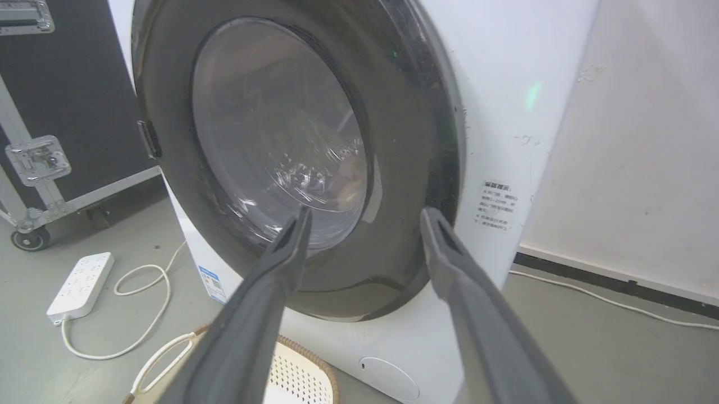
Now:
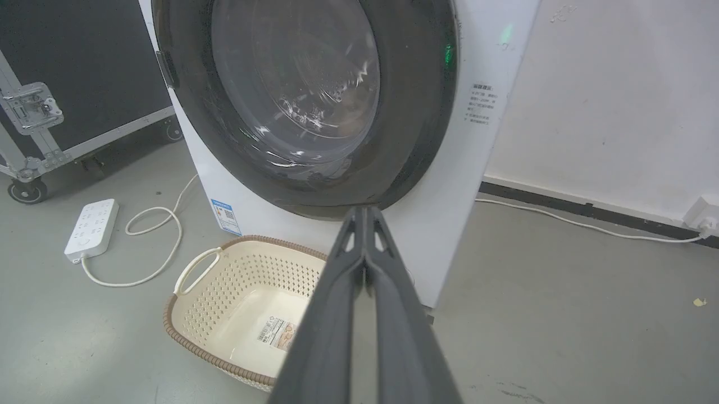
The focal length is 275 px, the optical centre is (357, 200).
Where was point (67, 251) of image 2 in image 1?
[50, 311]
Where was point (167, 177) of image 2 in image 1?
[169, 229]
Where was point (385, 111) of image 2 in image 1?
[372, 208]
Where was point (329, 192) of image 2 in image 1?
[311, 287]
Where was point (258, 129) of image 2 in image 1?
[243, 202]
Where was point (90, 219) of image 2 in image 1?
[82, 274]
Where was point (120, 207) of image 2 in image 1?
[115, 262]
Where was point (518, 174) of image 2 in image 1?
[546, 243]
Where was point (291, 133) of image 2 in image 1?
[283, 206]
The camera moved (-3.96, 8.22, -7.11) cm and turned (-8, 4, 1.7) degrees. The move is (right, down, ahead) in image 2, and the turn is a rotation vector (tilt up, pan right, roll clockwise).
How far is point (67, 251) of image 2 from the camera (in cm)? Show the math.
Match in image 1: (50, 311)
Lens distortion: too large to triangulate
Estimated depth ≈ 70.5 cm
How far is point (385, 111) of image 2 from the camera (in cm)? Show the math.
Match in image 1: (372, 208)
Lens distortion: small
Corrected for the turn = (372, 208) rotated by (8, -4, -1.7) degrees = (352, 169)
Disparity in y = 169 - 111 = 58 px
Pixels from centre = 169 - 200 = -31 px
Depth = (focal length * move down - pixels from centre * move ahead) / disparity = (275 * 8.22 - (-31) * (-7.11)) / 58 = (2260.5 - 220.41) / 58 = 2040.09 / 58 = 35.2 cm
